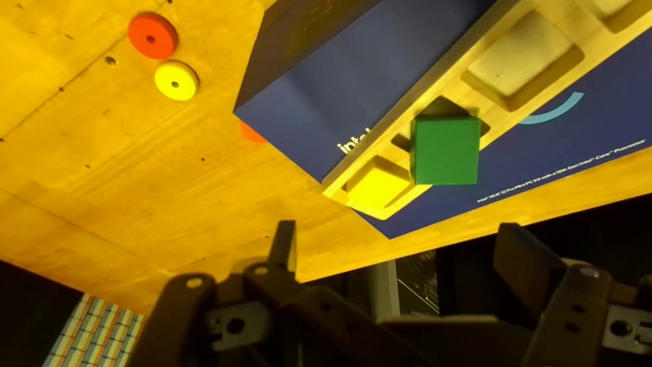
### Estimate depth: the yellow disc.
33.5 cm

### is the green block located at (444, 153) thinner than 2 cm across
Answer yes or no.
No

### Who's closer to the camera, the slotted wooden board located at (537, 42) or the green block located at (444, 153)?
The slotted wooden board

### What's the range from the camera to the yellow block located at (379, 182)?
23.4 cm

